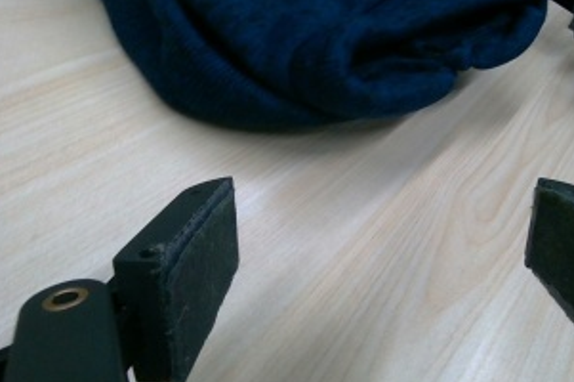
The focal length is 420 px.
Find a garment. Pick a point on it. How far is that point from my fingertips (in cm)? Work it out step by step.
Where the fingertips would meet: at (382, 205), depth ≈ 11.4 cm
Garment: at (323, 25), depth ≈ 15.8 cm
Ahead = object depth - fingertip depth = 15.8 - 11.4 = 4.4 cm
Right of the fingertips ≈ -1.9 cm
Down from the fingertips ≈ -6.6 cm
Straight-line distance = √(ahead² + right² + down²) = √(4.4² + (-1.9)² + (-6.6)²) = 8.2 cm
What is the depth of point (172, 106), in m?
0.161
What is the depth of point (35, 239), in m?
0.115
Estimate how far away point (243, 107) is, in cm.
14.7
